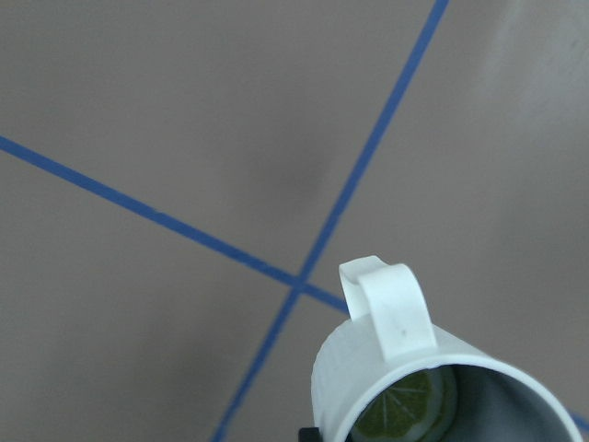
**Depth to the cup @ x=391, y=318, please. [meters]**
roughly 0.148 meters

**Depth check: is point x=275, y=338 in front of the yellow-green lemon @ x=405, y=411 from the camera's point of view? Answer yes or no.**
no

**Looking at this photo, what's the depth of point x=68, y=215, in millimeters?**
roughly 338 millimeters

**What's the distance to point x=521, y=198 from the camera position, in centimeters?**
roughly 37.6 centimeters

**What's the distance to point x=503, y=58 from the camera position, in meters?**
roughly 0.363 meters

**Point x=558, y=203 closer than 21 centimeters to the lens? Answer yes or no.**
no

